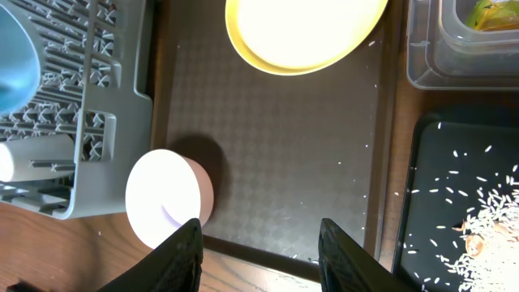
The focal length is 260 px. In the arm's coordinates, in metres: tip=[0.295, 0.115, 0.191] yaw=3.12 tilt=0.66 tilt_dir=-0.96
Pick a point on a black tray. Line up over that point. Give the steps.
Black tray: pixel (478, 126)
Where the gripper would land: (337, 194)
Offset right in the picture: about 0.121 m
Offset up in the picture: about 0.064 m
Picture right, in the arm's axes = (cos(yaw), sin(yaw)) = (cos(3.12), sin(3.12)) = (-1.000, 0.022)
Picture up, in the arm's axes = (-sin(yaw), cos(yaw)) = (-0.022, -1.000)
Move = offset right * picture right + offset up * picture up = 0.121 * (-1.000, 0.022) + 0.064 * (-0.022, -1.000) = (-0.122, -0.061) m
Goal = tip + move = (0.295, 0.115) + (-0.122, -0.061) = (0.173, 0.054) m
Distance to move = sqrt((-0.122)^2 + (-0.061)^2) = 0.136 m
Already lined up (within 0.02 m)? 0.136 >= 0.02, so no
